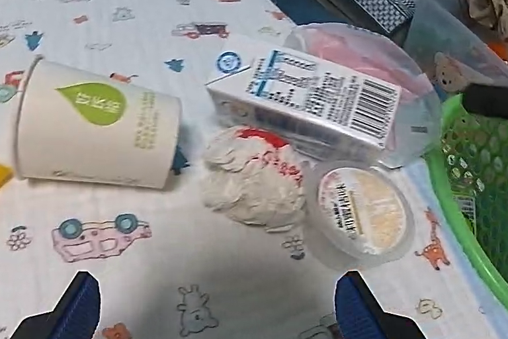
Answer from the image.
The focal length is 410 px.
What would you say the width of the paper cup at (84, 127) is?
Roughly 5.4 cm.
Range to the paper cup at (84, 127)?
Roughly 18.9 cm.
